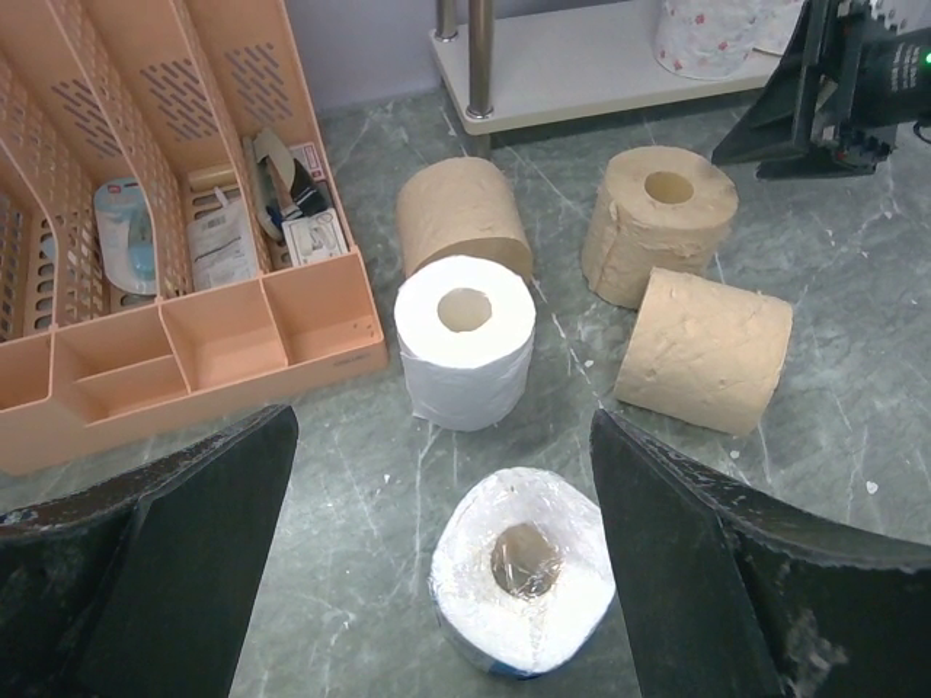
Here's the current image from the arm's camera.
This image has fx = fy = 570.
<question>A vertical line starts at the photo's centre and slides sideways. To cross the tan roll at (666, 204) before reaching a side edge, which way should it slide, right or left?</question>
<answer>Right</answer>
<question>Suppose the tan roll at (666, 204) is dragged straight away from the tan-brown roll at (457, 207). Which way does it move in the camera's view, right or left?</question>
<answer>Right</answer>
